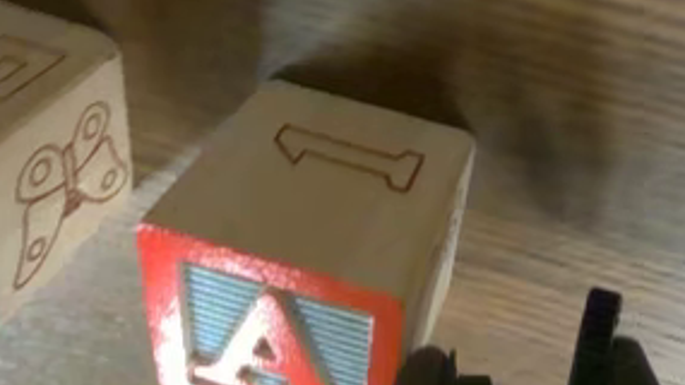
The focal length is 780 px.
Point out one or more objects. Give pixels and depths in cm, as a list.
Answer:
- cube [272, 326]: 9.3 cm

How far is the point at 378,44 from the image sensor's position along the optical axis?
0.319 feet

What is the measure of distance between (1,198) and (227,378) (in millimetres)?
34

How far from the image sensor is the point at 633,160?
0.094m

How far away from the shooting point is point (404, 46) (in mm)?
96

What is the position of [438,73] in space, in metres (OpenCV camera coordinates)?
(0.012, -0.015, 0.097)

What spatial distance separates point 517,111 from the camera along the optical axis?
0.314ft

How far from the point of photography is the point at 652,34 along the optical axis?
8.2 centimetres

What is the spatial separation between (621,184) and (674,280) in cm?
1.8

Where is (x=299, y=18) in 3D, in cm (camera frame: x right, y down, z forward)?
(-0.5, -2.2, 9.9)

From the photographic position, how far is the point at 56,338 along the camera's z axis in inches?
6.62

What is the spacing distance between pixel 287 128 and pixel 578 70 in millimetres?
37

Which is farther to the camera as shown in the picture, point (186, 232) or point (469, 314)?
point (469, 314)

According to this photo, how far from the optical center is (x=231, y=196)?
0.306 feet

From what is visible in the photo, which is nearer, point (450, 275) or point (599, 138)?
point (599, 138)

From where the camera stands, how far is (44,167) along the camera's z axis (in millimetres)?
106

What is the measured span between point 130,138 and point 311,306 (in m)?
0.050
